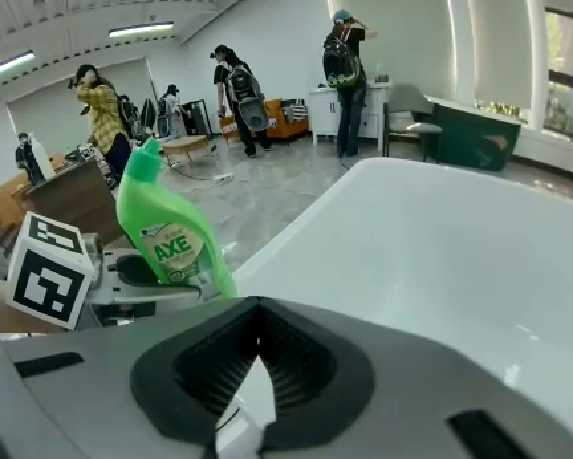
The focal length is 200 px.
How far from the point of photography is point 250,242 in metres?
1.216

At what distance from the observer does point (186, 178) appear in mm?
2303

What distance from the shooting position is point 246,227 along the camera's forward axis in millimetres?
1344

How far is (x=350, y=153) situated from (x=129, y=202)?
2.301 meters

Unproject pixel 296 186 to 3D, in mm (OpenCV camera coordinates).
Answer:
(91, -373, 1715)

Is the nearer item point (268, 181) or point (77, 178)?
point (77, 178)

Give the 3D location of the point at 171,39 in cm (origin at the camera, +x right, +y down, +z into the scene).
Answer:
(-260.4, -446.3, 296.8)

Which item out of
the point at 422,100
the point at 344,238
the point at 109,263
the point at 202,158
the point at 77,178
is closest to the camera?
the point at 109,263

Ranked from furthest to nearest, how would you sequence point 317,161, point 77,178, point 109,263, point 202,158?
point 202,158
point 317,161
point 77,178
point 109,263

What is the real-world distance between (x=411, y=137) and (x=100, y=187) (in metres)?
3.362

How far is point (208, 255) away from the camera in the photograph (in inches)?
8.60

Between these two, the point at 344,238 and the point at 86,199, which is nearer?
the point at 344,238

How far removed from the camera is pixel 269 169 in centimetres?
212.8

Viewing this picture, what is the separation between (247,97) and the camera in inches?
78.88

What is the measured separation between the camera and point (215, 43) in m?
2.843

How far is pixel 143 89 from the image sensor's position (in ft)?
10.446

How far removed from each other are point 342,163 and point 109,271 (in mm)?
2100

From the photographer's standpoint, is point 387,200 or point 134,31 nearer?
point 387,200

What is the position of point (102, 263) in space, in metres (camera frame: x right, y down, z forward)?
(-0.199, 0.044, 0.168)

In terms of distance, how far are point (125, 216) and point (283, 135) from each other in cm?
284.3

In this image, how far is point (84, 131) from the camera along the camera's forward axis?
2.672 m

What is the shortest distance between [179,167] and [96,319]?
3.140 meters

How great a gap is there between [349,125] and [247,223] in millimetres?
1607
